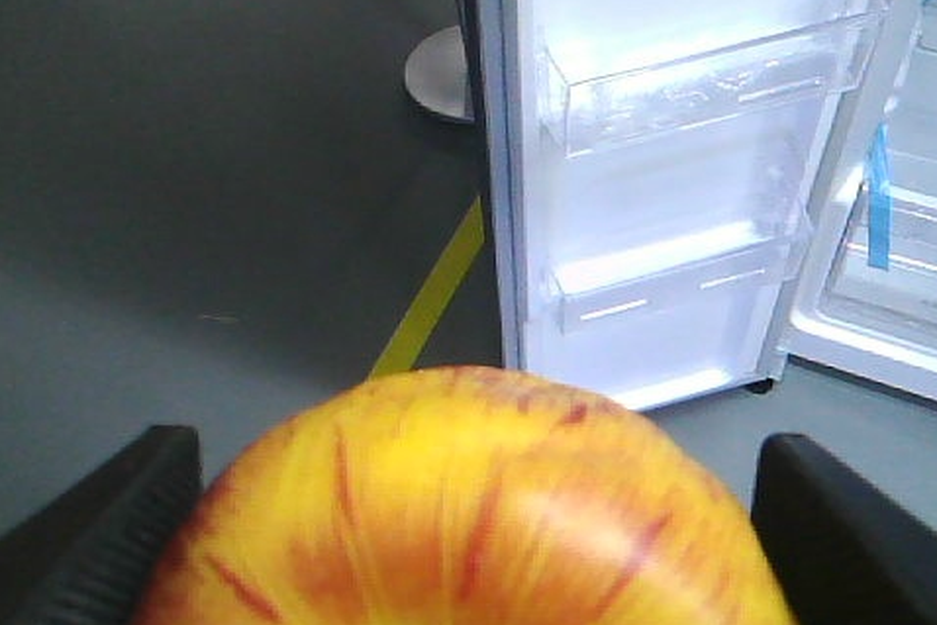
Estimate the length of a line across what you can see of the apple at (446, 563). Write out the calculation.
Physical size: about 5.8 cm
Edge pixels: (159, 563), (765, 563)
Size in the image = 765 - 159 = 606 px
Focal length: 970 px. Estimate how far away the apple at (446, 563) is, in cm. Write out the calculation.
Distance from the camera = focal length * physical size / size in the image = 970 * 5.8 / 606 = 9.3 cm
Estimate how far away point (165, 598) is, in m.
0.090
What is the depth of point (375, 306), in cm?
154.1
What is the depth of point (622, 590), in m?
0.085
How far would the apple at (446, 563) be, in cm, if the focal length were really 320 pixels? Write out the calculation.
Distance from the camera = focal length * physical size / size in the image = 320 * 5.8 / 606 = 3.1 cm
